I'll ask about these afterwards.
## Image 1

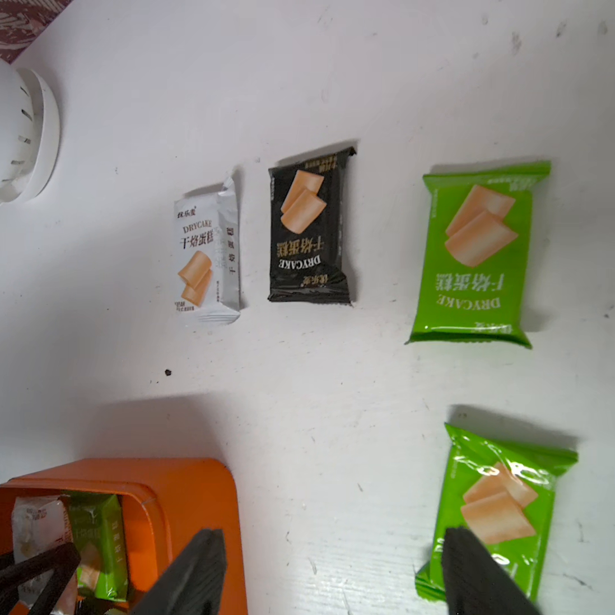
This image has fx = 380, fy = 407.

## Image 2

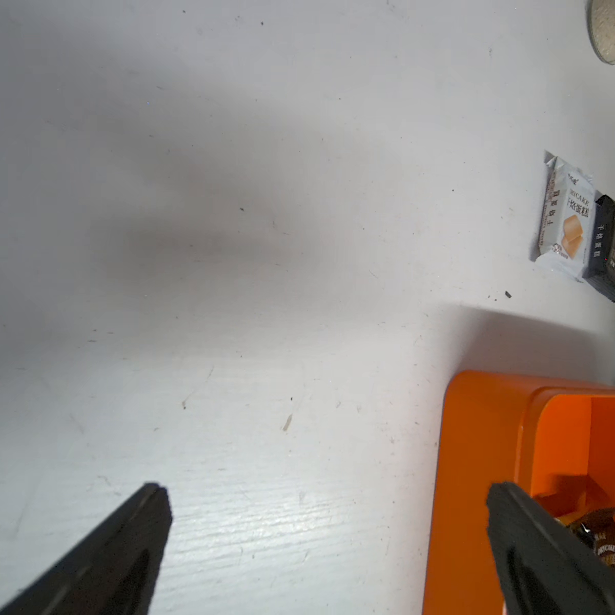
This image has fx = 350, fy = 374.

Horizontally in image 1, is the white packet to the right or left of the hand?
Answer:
left
